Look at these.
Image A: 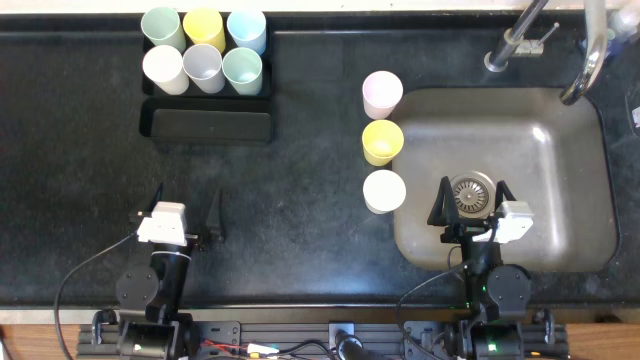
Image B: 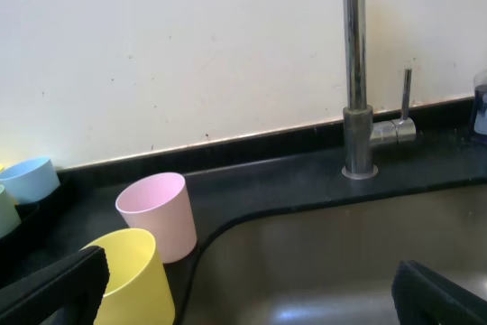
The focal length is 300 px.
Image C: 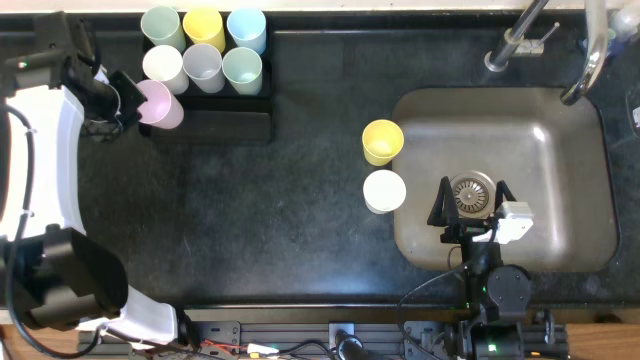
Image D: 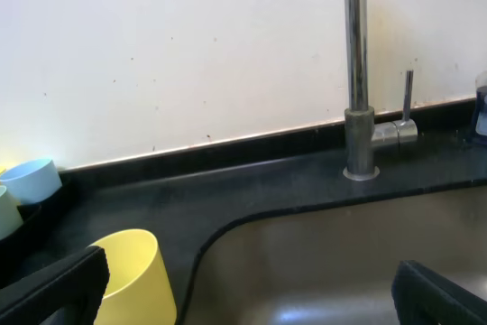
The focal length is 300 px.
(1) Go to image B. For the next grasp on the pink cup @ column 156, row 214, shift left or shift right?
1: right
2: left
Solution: 2: left
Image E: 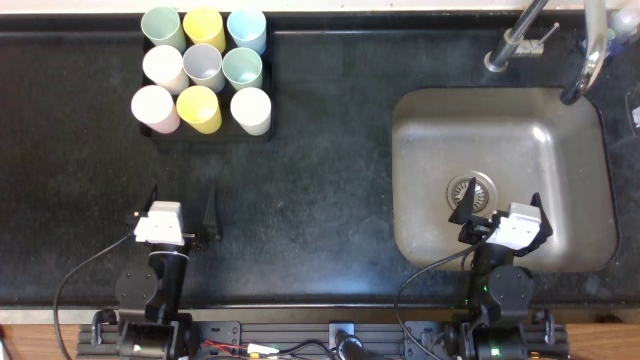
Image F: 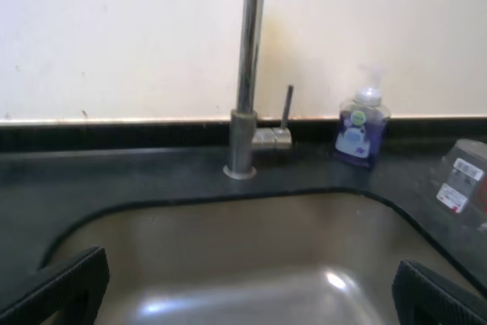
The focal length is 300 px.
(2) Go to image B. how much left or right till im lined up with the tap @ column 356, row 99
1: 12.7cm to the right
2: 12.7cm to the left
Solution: 1: 12.7cm to the right
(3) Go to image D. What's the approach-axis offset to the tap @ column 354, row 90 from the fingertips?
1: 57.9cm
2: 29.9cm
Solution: 2: 29.9cm
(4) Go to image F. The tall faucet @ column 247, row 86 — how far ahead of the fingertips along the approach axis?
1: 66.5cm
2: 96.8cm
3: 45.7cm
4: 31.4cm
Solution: 4: 31.4cm
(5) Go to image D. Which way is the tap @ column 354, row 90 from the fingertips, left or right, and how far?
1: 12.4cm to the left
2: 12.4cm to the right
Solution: 2: 12.4cm to the right
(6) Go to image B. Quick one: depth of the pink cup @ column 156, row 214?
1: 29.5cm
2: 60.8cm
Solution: 1: 29.5cm
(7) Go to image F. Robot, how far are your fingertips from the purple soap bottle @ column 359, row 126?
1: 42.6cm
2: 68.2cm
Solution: 1: 42.6cm
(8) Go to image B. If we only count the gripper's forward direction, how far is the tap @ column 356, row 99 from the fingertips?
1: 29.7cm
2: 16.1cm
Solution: 1: 29.7cm
